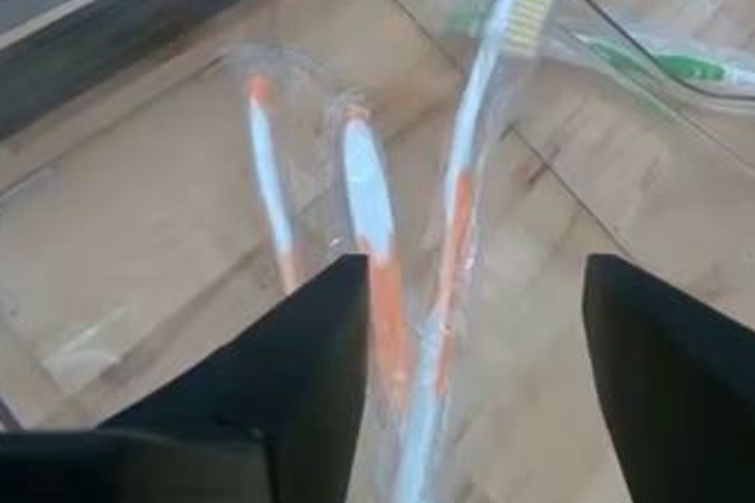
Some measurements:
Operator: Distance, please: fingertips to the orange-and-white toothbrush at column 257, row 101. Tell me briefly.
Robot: Straight-line range from the fingertips to the orange-and-white toothbrush at column 257, row 101: 19.2 cm.
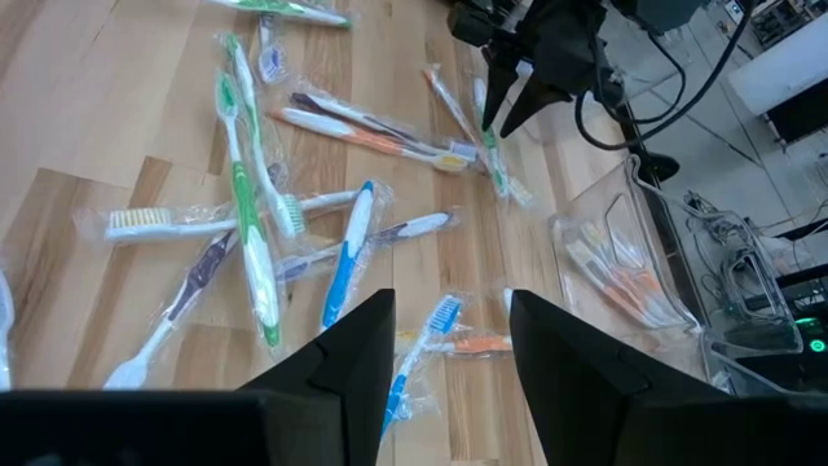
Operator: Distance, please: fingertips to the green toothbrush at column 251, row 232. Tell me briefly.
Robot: Straight-line range from the fingertips to the green toothbrush at column 251, row 232: 17.6 cm.
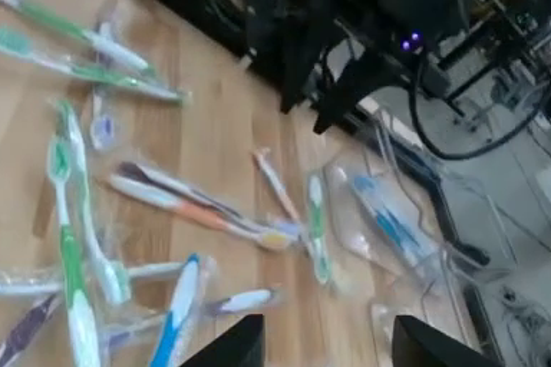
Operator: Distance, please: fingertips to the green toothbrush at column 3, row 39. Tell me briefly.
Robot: Straight-line range from the fingertips to the green toothbrush at column 3, row 39: 38.5 cm.
